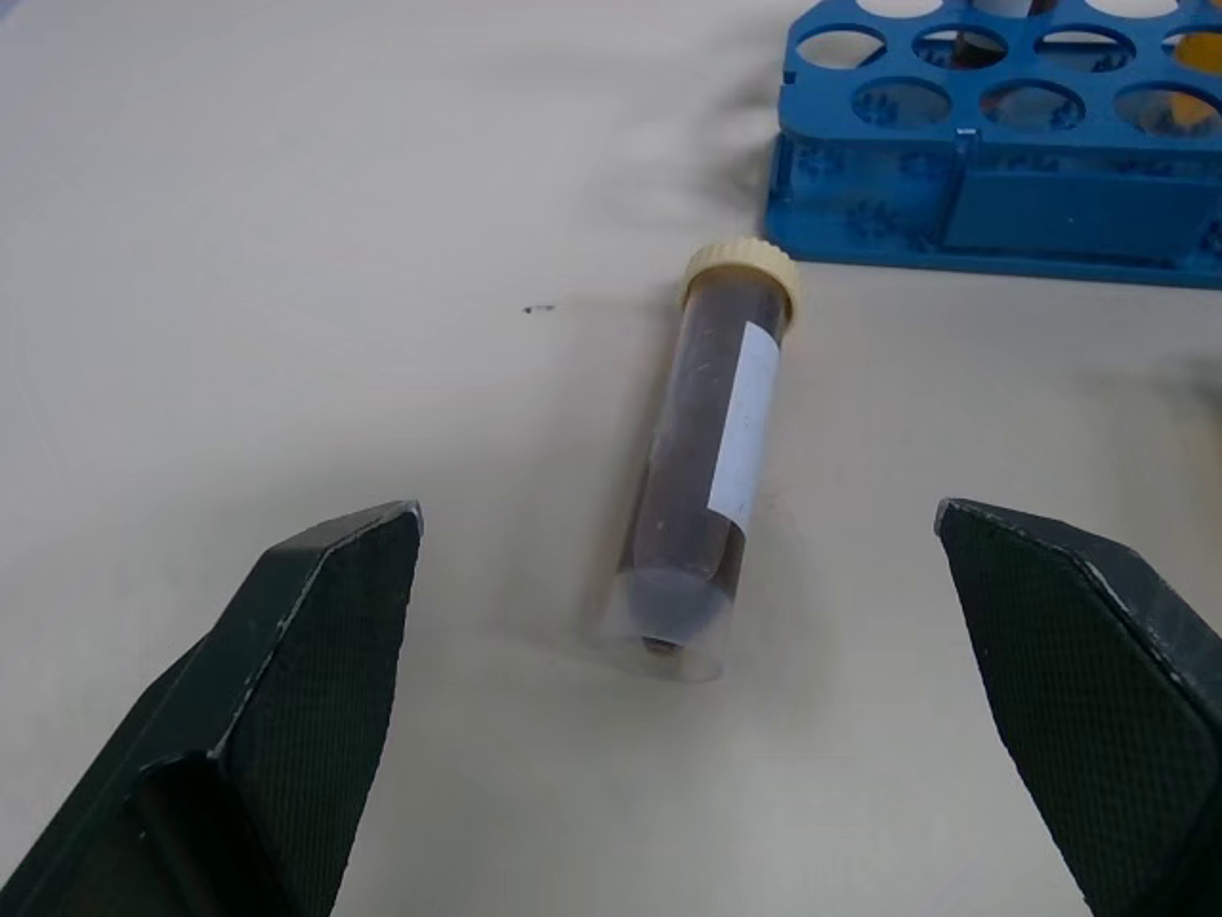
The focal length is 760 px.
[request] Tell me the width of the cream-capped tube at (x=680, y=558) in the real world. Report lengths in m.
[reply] 0.026 meters
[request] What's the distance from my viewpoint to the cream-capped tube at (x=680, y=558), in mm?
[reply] 161 millimeters
